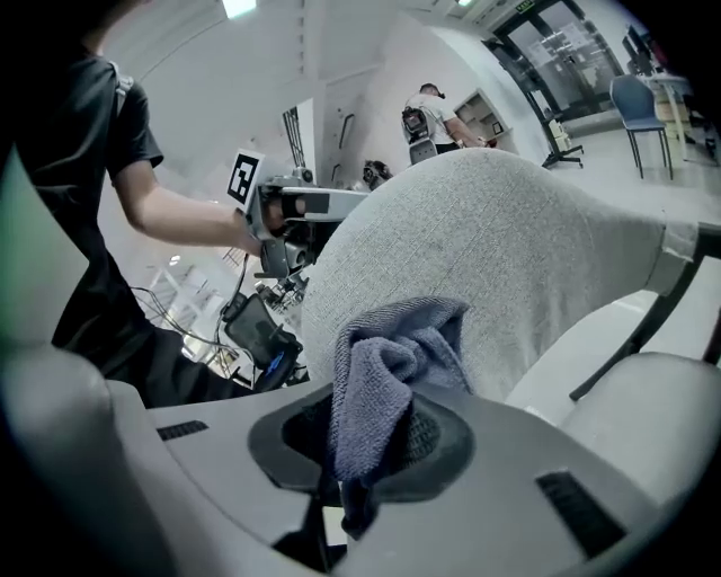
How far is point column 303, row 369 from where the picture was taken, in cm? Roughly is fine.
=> 144 cm.
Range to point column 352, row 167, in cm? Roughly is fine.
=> I'd estimate 487 cm.
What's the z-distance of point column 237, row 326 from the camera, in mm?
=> That's 1435 mm.
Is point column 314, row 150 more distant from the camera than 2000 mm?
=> yes
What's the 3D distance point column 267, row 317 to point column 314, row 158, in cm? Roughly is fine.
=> 388 cm
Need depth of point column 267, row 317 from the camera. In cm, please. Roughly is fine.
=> Around 147 cm.
